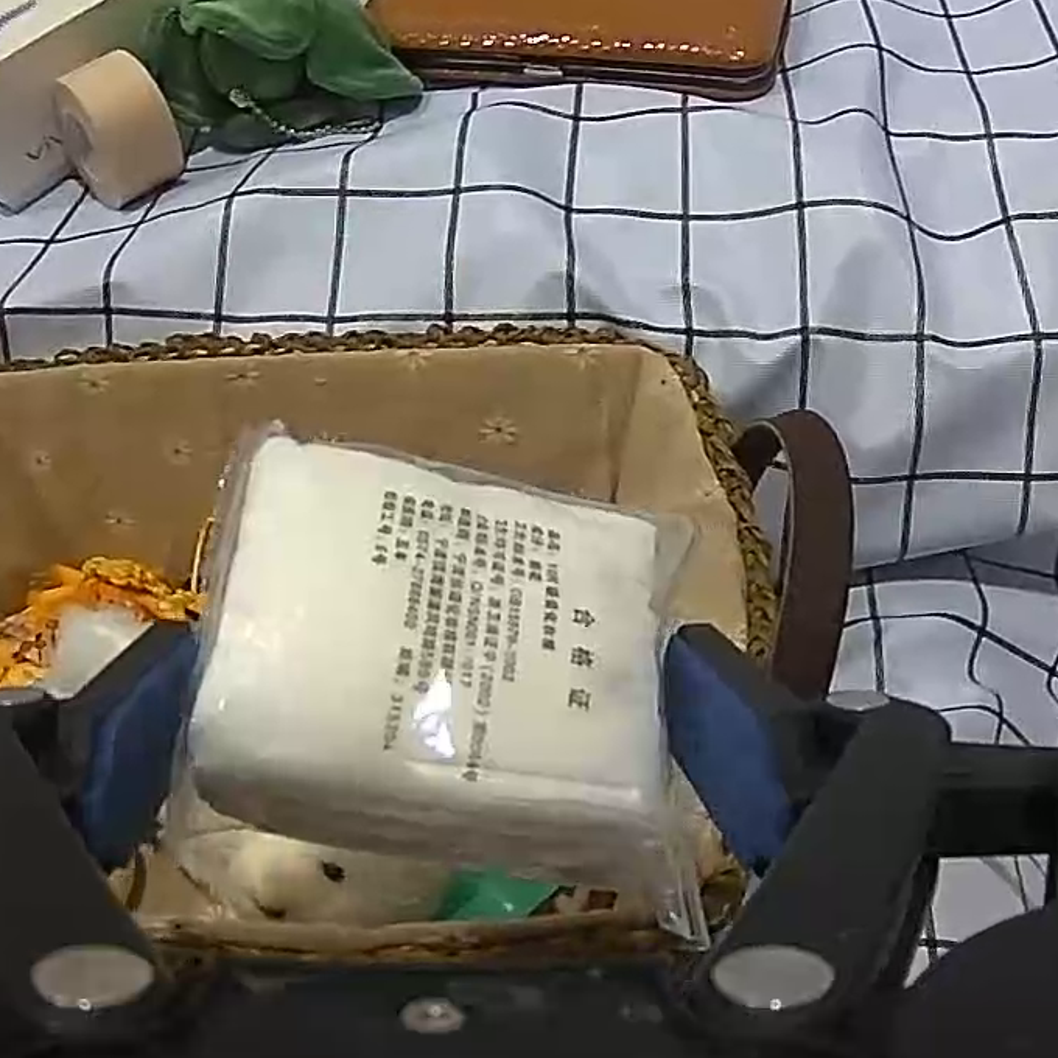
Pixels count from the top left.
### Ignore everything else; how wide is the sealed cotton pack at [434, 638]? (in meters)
I'd put it at 0.05 m.

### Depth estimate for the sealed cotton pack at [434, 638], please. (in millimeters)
Maybe 126 mm.

